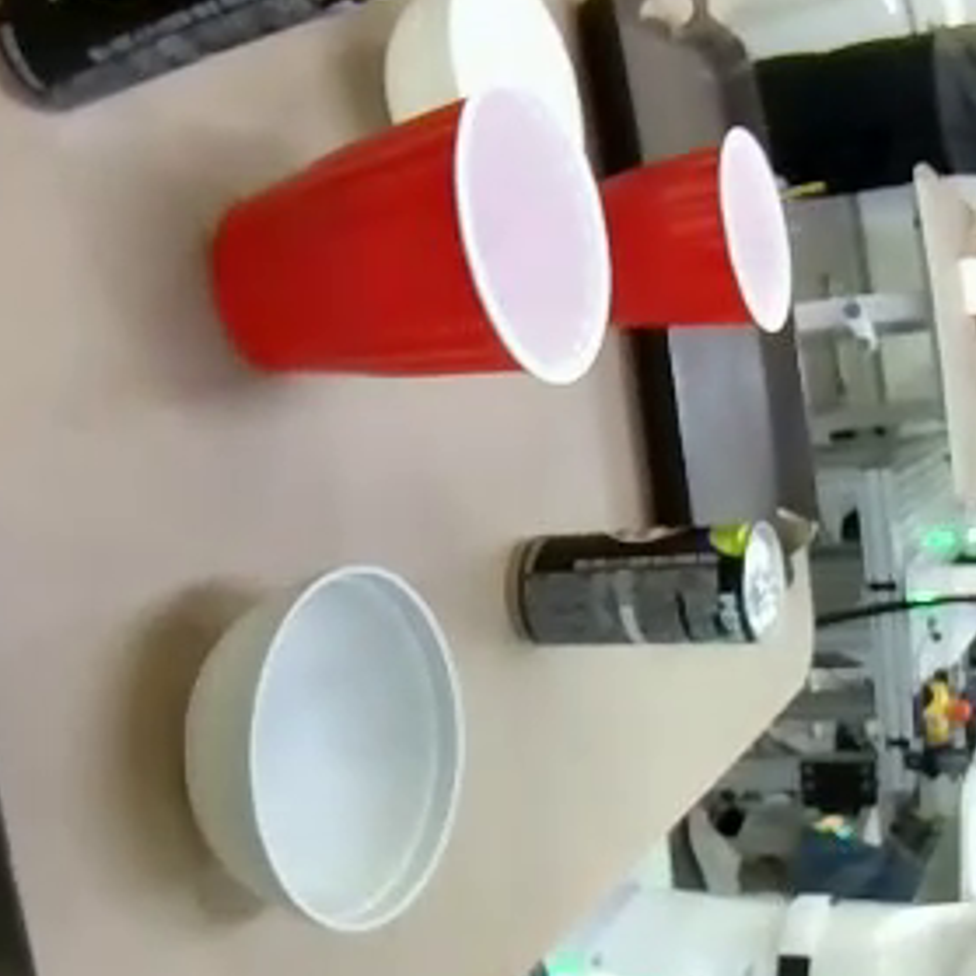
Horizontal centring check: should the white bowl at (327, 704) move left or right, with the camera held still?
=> Right.
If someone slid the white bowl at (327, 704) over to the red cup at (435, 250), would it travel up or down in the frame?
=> Up.
